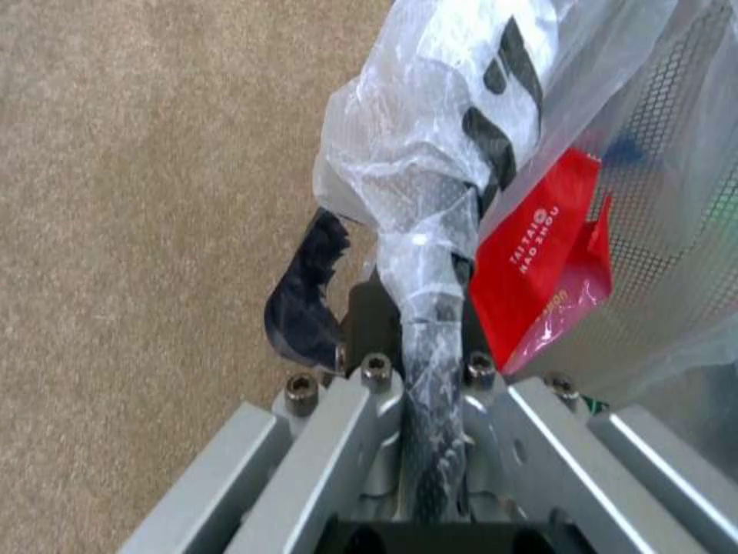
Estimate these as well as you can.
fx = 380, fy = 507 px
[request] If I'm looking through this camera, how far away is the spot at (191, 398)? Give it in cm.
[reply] About 33.5 cm
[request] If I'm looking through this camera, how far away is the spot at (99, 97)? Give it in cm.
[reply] About 38.3 cm
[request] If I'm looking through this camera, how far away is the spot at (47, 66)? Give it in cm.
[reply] About 37.8 cm
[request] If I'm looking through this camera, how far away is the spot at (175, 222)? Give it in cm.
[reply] About 37.0 cm
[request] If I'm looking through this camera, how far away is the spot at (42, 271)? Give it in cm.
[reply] About 33.1 cm
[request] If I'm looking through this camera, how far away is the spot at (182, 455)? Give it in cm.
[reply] About 32.3 cm
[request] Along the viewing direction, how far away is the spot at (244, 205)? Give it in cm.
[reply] About 39.2 cm
